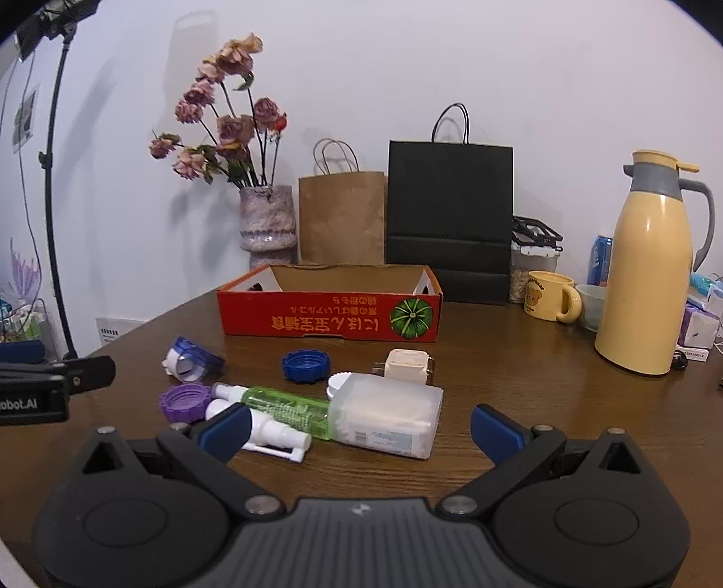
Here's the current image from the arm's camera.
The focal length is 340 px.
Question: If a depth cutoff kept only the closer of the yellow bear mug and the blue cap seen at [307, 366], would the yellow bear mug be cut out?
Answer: Yes.

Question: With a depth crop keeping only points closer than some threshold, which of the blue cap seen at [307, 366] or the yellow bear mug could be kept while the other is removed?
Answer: The blue cap.

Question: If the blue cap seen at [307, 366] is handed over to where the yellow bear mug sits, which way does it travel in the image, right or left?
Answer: Right.

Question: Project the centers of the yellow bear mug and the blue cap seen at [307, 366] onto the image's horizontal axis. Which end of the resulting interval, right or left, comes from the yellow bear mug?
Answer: Right.

